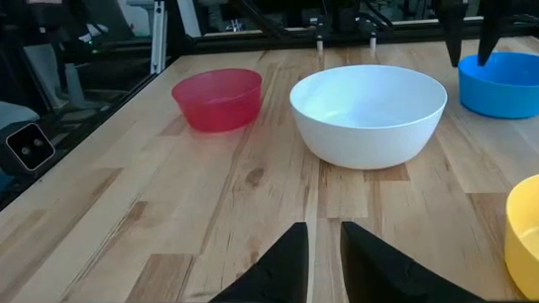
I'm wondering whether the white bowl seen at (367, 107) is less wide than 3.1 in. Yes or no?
No.

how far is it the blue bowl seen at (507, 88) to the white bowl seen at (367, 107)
Close to 6.2 in.

